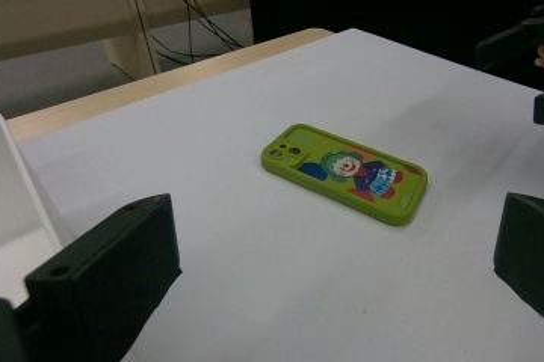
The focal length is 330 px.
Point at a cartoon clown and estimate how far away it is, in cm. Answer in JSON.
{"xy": [372, 177], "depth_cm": 30.1}
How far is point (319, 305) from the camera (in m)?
0.218
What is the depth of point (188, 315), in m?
0.207
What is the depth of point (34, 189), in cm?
15.5
